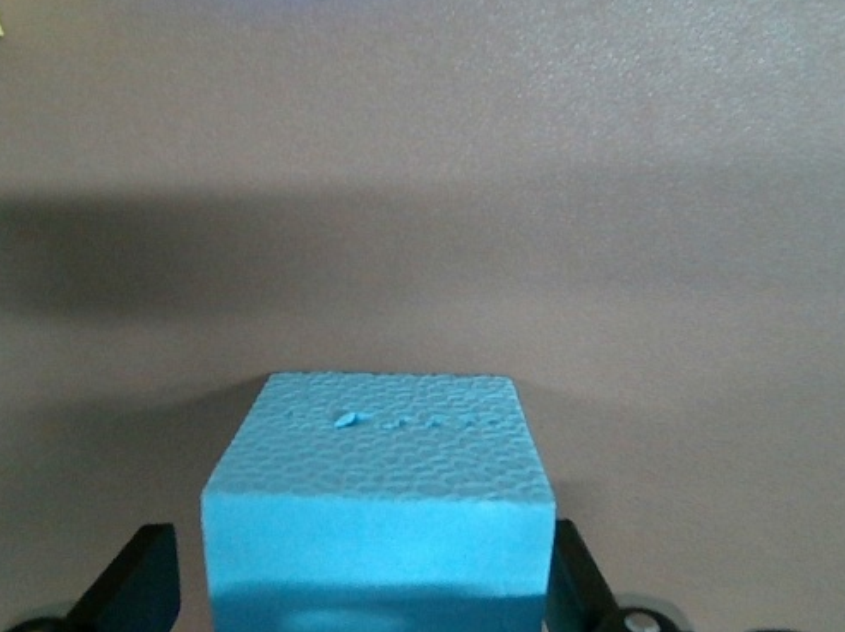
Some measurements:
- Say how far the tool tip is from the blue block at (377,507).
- roughly 6.1cm
